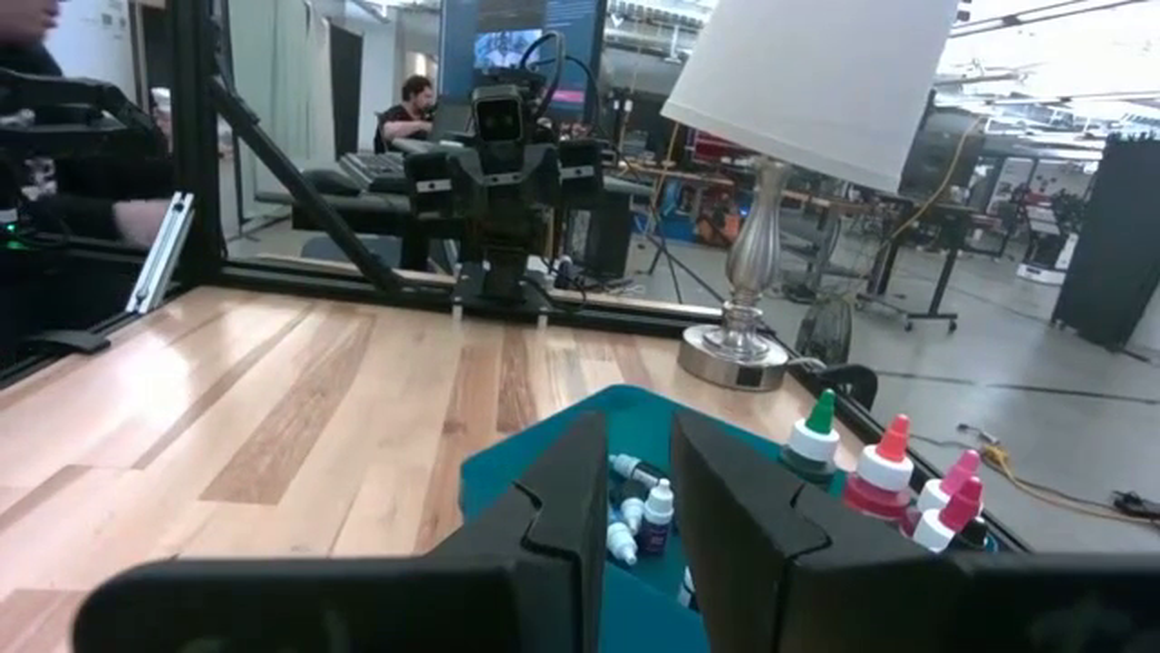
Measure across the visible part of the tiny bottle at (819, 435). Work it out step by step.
Real span ~ 2.5 cm
Edges: (796, 424), (836, 444)
Apparent span = sqrt((836 - 796)**2 + (444 - 424)**2) = 45 px
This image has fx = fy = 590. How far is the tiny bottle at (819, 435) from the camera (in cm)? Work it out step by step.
Depth = focal length * real span / apparent span = 590 * 2.5 / 45 = 32.8 cm
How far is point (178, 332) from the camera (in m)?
0.57
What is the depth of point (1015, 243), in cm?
440.7
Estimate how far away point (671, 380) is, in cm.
65.9
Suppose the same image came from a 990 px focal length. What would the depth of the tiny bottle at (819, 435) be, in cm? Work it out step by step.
Depth = focal length * real span / apparent span = 990 * 2.5 / 45 = 55.0 cm
